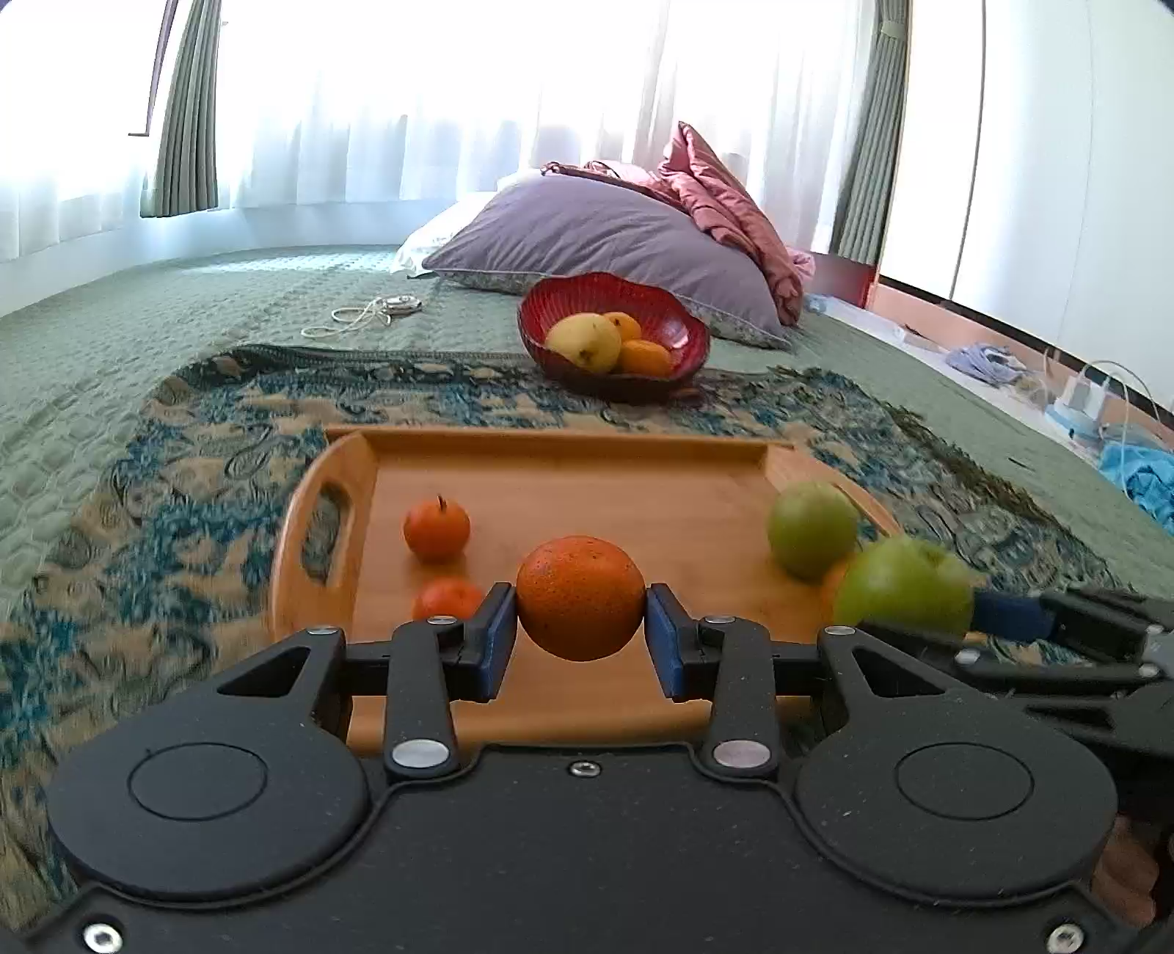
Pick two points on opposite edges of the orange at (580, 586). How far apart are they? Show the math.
True size ≈ 3.3 cm
Edge pixels: (580, 535), (580, 661)
Apparent size = 661 - 535 = 126 px
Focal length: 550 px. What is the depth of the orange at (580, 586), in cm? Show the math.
Distance = focal length * true size / apparent size = 550 * 3.3 / 126 = 14.4 cm
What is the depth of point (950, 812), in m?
0.042
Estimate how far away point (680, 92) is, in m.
1.356
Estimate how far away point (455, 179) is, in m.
1.399
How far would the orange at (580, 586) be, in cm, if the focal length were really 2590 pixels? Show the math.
Distance = focal length * true size / apparent size = 2590 * 3.3 / 126 = 67.8 cm
